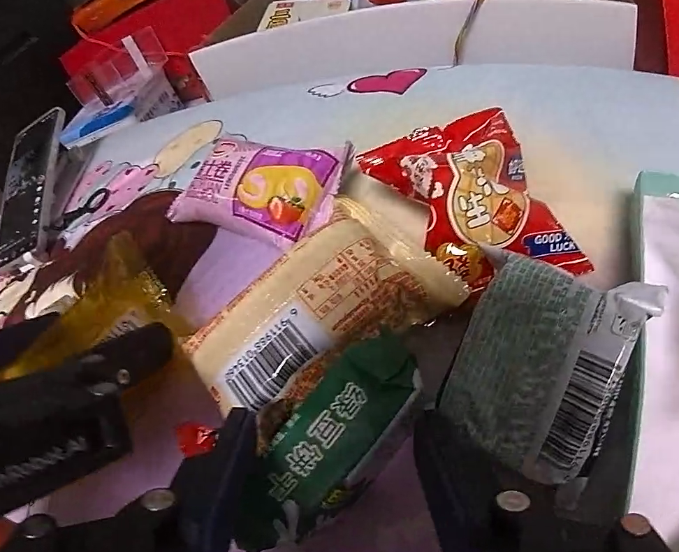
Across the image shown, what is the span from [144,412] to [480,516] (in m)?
0.160

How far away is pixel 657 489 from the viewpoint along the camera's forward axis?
100mm

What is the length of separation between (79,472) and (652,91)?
1.186 feet

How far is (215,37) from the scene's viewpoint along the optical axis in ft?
1.336

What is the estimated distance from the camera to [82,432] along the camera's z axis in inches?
3.60

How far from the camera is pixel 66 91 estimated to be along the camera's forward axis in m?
0.548

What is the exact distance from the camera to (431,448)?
0.303 feet

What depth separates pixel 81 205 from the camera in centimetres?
32.7

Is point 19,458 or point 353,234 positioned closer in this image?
point 19,458

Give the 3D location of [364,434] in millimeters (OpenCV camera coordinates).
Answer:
(7, 42, 110)

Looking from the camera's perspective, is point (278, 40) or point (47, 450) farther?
point (278, 40)

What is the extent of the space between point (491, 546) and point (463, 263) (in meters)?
0.106

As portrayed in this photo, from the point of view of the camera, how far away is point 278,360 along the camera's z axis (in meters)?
0.135

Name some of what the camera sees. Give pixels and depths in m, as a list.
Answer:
- cream pack (317, 302): 0.139 m
- grey-green pack (548, 351): 0.112 m
- tray (677, 325): 0.129 m
- red bag (478, 198): 0.149 m
- pink pack (261, 184): 0.199 m
- green pack (331, 435): 0.110 m

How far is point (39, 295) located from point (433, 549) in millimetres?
289

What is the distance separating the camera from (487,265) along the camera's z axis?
0.152 metres

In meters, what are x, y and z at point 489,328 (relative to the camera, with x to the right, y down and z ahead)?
(0.046, 0.016, 0.126)

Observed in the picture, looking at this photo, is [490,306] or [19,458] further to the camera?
[490,306]
